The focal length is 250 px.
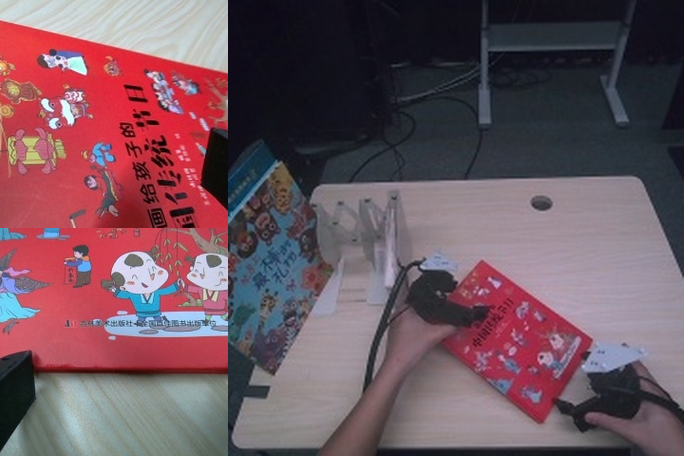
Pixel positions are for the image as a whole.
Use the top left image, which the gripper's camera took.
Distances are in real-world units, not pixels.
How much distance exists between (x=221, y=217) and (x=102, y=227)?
7.4 centimetres

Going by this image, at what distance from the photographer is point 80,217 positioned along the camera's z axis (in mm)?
91

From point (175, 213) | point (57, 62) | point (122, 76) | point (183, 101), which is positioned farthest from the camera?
point (183, 101)

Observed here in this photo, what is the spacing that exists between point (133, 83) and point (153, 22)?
5.49 inches

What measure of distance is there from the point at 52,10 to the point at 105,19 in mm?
56

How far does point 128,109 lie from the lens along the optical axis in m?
0.16

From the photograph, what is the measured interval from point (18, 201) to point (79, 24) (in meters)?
0.19

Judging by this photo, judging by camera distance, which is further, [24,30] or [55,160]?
[24,30]

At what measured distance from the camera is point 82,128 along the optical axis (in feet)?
0.40

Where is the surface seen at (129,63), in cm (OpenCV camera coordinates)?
(1.1, -3.7, 18.7)

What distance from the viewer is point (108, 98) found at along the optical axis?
0.15 metres

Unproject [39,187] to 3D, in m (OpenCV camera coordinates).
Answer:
(-0.028, 0.027, 0.089)

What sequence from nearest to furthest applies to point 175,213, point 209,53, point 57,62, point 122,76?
1. point 175,213
2. point 57,62
3. point 122,76
4. point 209,53

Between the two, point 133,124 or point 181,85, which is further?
point 181,85

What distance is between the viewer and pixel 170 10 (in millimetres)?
315

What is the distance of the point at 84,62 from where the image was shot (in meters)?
0.16

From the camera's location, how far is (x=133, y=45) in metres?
0.25

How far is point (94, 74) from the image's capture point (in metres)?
0.16

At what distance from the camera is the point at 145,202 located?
0.368 ft

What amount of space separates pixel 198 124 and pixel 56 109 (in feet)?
0.36

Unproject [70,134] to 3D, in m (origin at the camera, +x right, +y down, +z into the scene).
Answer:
(-0.020, 0.009, 0.113)

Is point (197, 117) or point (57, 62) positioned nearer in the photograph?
point (57, 62)

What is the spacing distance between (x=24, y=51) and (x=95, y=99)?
49 millimetres
